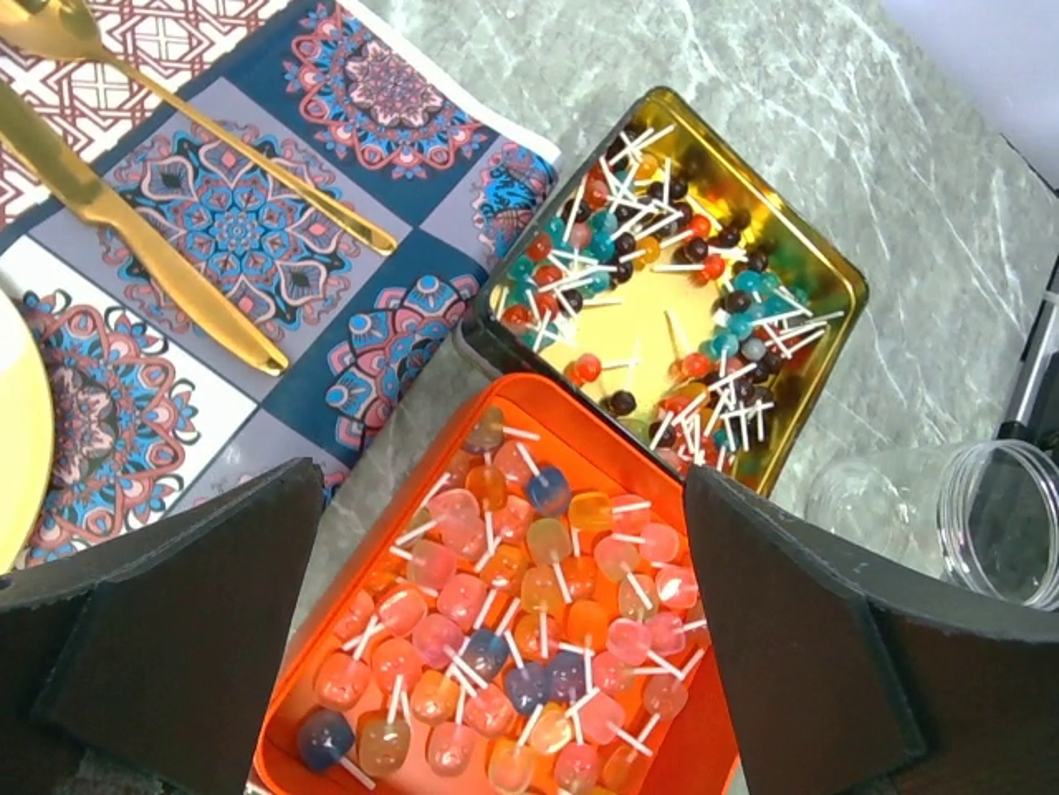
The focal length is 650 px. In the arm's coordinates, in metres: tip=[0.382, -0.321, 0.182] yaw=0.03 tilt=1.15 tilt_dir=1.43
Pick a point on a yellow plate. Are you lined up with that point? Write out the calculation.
Yellow plate: pixel (27, 431)
Going straight down, the gripper lands at: (411, 511)
Error right in the image ≈ -0.144 m
Error up in the image ≈ 0.027 m
Image right, in the arm's axes = (cos(yaw), sin(yaw)) = (cos(0.03), sin(0.03)) = (1.000, 0.030)
Image up, in the arm's axes = (-sin(yaw), cos(yaw)) = (-0.030, 1.000)
Move = error right * image right + error up * image up = -0.144 * (1.000, 0.030) + 0.027 * (-0.030, 1.000) = (-0.145, 0.023) m
Target = tip + move = (0.382, -0.321) + (-0.145, 0.023) = (0.237, -0.298) m
Distance to move = sqrt((-0.145)^2 + 0.023^2) = 0.147 m
Lined up (within 0.02 m)? 0.147 >= 0.02, so no
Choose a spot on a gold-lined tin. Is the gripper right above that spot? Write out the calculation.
Gold-lined tin: pixel (725, 186)
Going straight down, the gripper lands at: (411, 511)
Error right in the image ≈ 0.172 m
Error up in the image ≈ 0.189 m
Image right, in the arm's axes = (cos(yaw), sin(yaw)) = (cos(0.03), sin(0.03)) = (1.000, 0.030)
Image up, in the arm's axes = (-sin(yaw), cos(yaw)) = (-0.030, 1.000)
Move = error right * image right + error up * image up = 0.172 * (1.000, 0.030) + 0.189 * (-0.030, 1.000) = (0.166, 0.194) m
Target = tip + move = (0.382, -0.321) + (0.166, 0.194) = (0.548, -0.127) m
Distance to move = sqrt(0.166^2 + 0.194^2) = 0.255 m
Lined up (within 0.02 m)? 0.255 >= 0.02, so no
